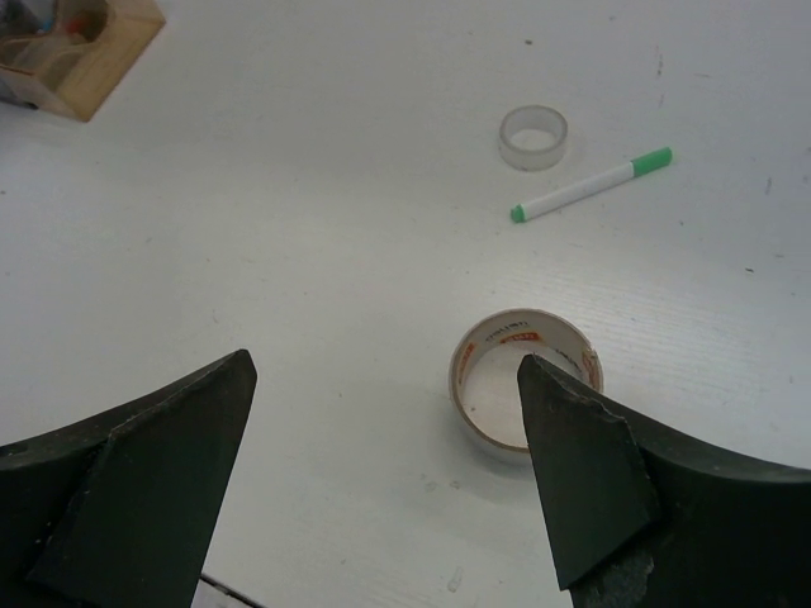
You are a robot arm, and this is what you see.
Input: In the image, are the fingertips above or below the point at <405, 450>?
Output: above
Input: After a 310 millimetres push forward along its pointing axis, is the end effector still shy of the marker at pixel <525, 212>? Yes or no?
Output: no
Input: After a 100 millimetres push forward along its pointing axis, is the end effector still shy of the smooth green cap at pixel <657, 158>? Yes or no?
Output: yes
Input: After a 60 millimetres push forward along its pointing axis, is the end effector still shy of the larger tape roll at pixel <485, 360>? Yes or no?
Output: yes
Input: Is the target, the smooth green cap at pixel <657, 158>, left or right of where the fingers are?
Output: right
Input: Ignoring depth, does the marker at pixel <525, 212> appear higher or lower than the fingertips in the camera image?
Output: higher
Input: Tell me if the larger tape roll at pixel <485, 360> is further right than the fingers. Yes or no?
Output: yes
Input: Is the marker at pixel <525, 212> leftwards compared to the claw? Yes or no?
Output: no
